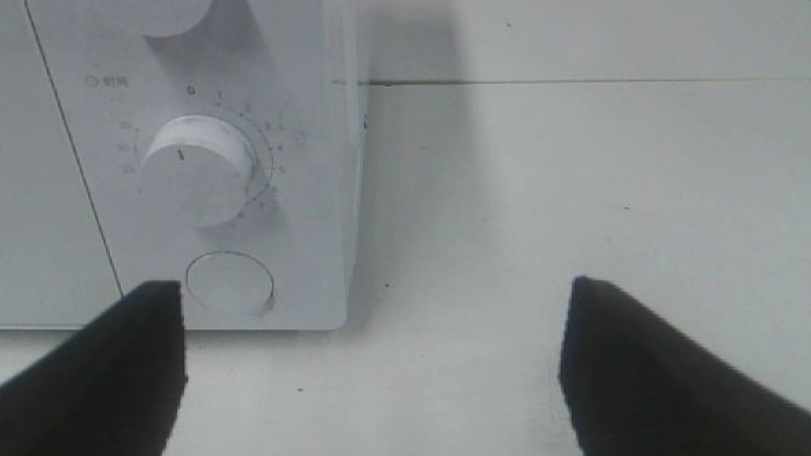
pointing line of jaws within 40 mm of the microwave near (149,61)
no

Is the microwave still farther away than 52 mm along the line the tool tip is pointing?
yes

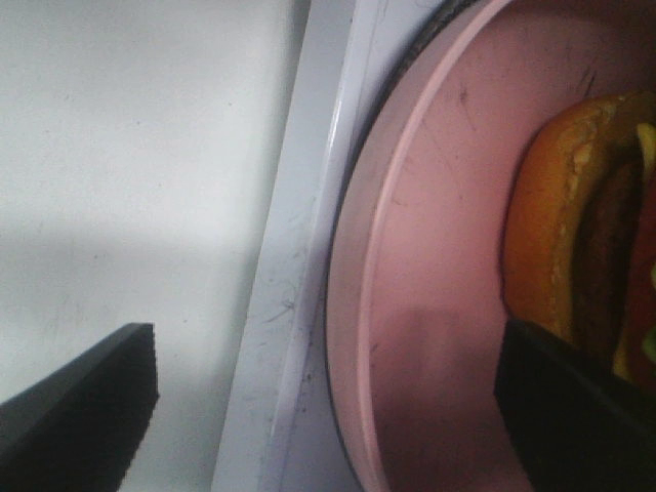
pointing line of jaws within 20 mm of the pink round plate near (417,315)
no

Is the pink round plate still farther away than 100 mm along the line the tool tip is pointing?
no

